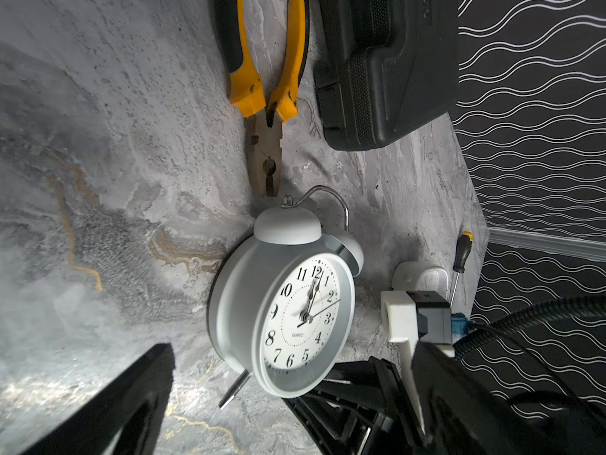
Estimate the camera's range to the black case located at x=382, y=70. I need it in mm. Approximately 189 mm
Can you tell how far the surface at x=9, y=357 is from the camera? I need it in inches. Approximately 5 in
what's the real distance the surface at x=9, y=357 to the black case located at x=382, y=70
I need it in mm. Approximately 273 mm
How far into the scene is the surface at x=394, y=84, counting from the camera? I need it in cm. Approximately 20 cm
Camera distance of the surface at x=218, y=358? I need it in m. Approximately 0.20 m
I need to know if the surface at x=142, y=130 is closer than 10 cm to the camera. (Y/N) N
